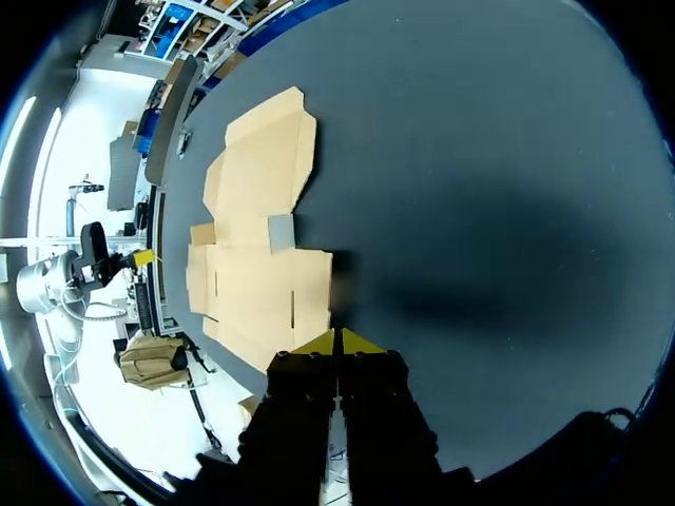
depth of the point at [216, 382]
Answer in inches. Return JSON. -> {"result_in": 81.7}
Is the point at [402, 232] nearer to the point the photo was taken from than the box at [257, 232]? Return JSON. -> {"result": true}
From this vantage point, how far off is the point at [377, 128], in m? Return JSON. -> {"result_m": 0.183}
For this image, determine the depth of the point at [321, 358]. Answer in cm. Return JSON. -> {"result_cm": 8.0}
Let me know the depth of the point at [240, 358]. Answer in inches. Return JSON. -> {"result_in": 12.4}
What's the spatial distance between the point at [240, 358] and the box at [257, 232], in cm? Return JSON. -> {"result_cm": 21.6}
